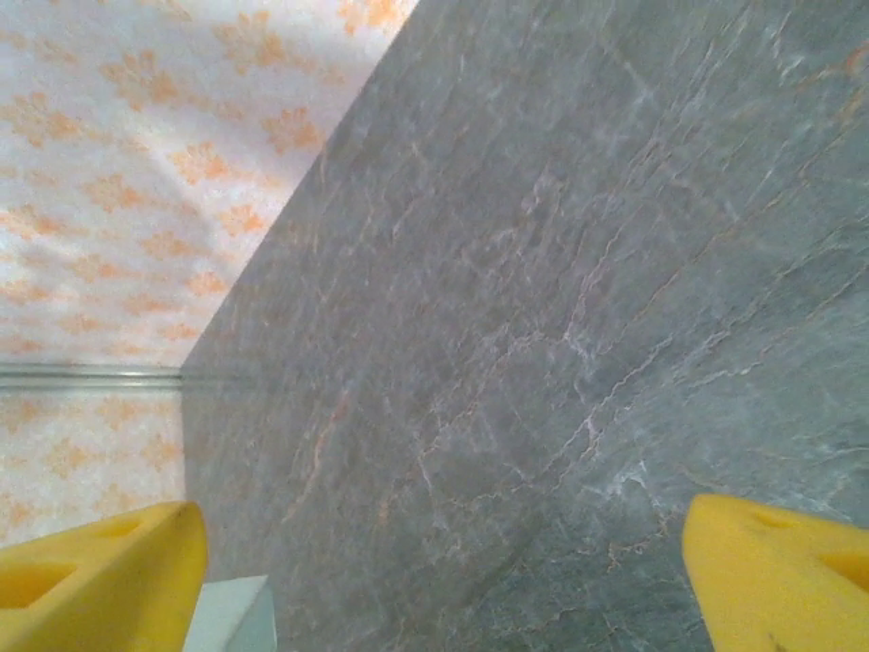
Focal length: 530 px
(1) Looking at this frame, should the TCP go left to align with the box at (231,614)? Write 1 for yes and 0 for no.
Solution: 1
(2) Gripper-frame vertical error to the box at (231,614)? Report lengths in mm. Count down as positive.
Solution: 156
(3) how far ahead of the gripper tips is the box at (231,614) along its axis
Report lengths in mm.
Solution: 91
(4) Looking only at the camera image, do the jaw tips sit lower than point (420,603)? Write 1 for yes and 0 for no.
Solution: 0
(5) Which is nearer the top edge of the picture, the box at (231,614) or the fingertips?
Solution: the fingertips
